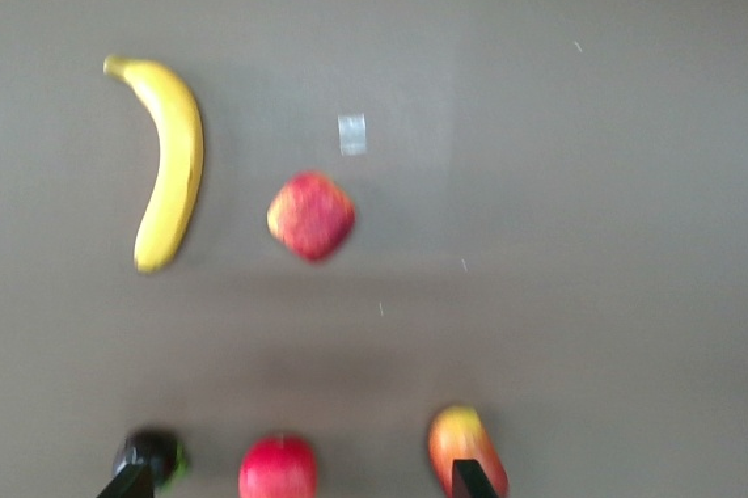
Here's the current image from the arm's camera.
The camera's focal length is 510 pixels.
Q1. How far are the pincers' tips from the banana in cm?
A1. About 34.9 cm straight-line.

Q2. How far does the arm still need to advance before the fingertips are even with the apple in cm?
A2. About 27.1 cm along the axis.

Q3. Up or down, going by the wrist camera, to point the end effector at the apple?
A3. It's up.

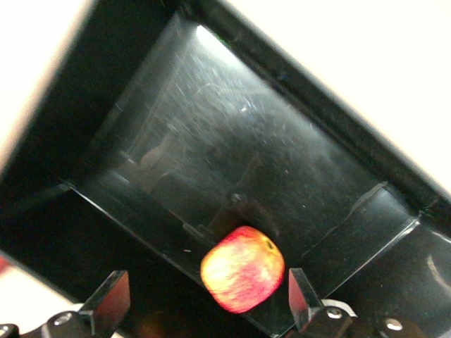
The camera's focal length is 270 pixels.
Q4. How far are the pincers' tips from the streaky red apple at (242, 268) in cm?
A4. About 8.6 cm straight-line.

